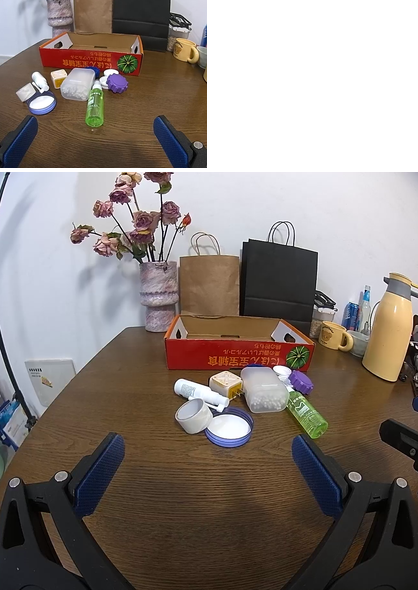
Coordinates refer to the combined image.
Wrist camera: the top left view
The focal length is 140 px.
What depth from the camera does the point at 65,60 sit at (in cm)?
41.2

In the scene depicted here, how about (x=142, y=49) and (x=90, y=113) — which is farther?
(x=142, y=49)

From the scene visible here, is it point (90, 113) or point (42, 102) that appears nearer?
point (90, 113)

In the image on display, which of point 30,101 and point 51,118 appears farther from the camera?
point 30,101

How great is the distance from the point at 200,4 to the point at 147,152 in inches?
28.96

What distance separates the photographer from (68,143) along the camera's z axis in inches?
8.45

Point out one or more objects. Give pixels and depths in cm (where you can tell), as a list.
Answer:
- red cardboard box (93, 59): 39.3 cm
- clear plastic case (78, 86)
- brown wooden counter (120, 159): 19.3 cm

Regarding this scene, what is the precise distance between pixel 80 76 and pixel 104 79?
6.8 cm

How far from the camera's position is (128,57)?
36.9cm

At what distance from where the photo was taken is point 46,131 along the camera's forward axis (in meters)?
0.231

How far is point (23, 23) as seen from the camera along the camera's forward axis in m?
0.758

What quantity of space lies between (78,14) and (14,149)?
0.689 meters

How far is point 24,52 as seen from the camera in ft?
1.886

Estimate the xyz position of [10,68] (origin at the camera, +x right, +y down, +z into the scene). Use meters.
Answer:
(-0.344, -0.052, 0.434)

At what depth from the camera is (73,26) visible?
705 mm

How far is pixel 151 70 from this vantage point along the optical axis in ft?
1.416

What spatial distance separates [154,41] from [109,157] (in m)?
0.522

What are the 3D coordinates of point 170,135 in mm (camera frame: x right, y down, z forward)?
(46, 35, 82)
